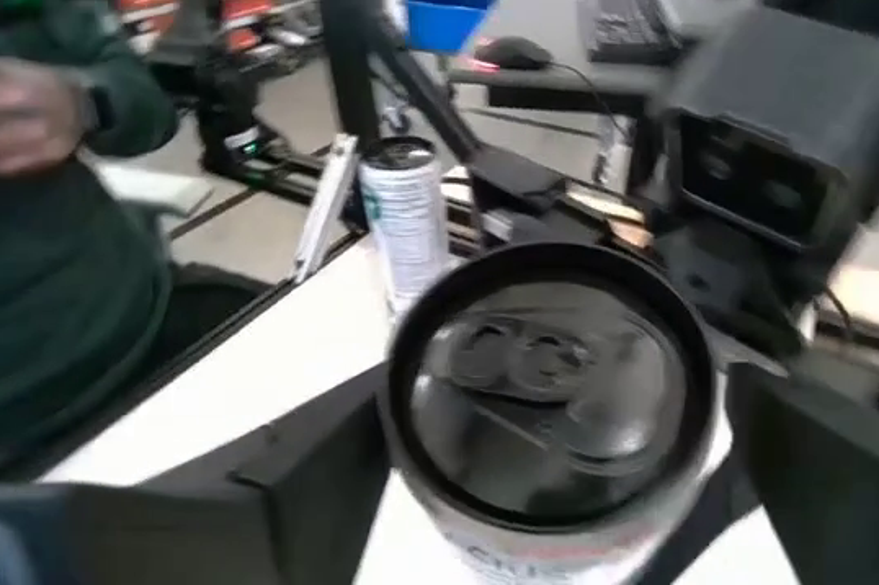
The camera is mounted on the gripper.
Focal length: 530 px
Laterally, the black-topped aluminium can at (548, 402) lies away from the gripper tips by 0.5 cm to the left.
